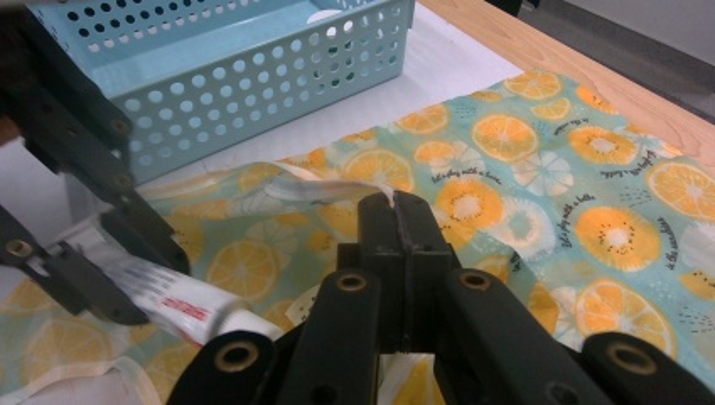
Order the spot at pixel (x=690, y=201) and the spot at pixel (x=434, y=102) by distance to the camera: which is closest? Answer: The spot at pixel (x=690, y=201).
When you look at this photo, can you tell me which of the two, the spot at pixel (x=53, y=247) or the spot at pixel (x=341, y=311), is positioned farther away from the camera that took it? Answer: The spot at pixel (x=53, y=247).
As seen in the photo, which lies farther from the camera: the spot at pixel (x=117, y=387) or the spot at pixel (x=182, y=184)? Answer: The spot at pixel (x=182, y=184).
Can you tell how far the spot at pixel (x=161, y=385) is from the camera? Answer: 19.3cm.
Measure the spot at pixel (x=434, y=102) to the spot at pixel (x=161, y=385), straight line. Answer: 28.9cm.
